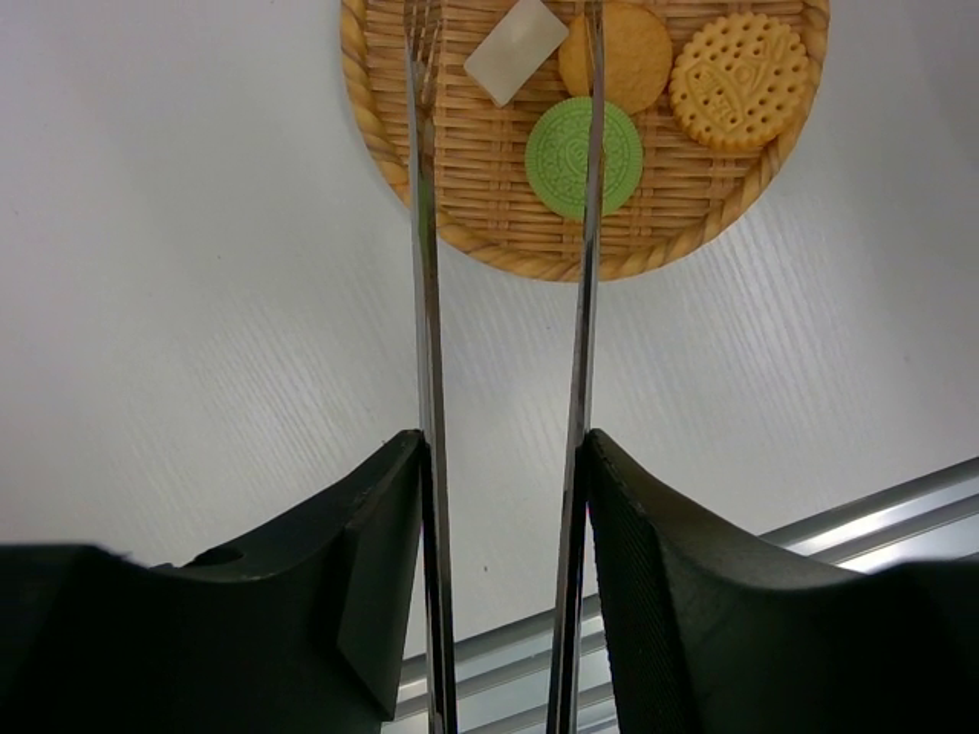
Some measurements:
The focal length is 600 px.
Suppose a sheet of paper hides the photo's left half. Would most of the yellow cookie near (637, 38) be hidden?
(A) yes
(B) no
Answer: B
If I tell you to grab whichever is farther right in the image, which do you take, the green cookie near (556, 161) or the yellow biscuit near (739, 80)?
(A) the yellow biscuit
(B) the green cookie
Answer: A
If the yellow biscuit near (739, 80) rolls and bumps the green cookie near (556, 161), does the green cookie near (556, 161) get pushed right or left as the camera sees it?
(A) right
(B) left
Answer: B
